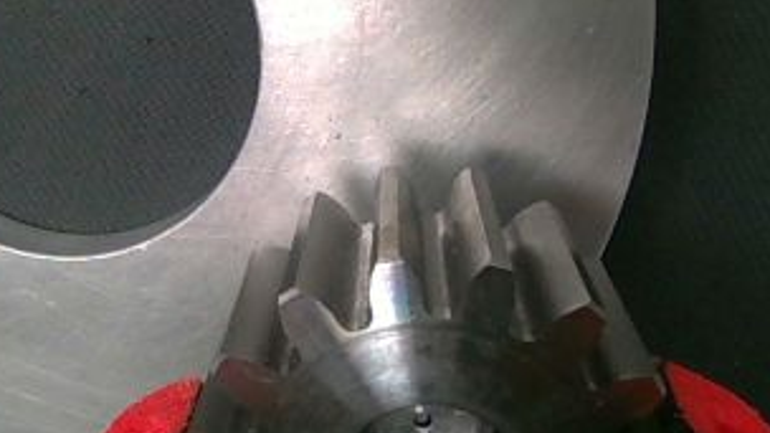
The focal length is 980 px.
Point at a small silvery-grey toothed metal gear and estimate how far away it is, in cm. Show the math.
Location: (426, 424)
Opposite edges: (196, 416), (657, 416)
Size in the image = 657 - 196 = 461 px
Real size ≈ 3.9 cm
Distance from the camera = focal length · real size / size in the image = 980 · 3.9 / 461 = 8.3 cm
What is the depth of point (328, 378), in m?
0.079
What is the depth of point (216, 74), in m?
0.116
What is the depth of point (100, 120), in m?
0.119
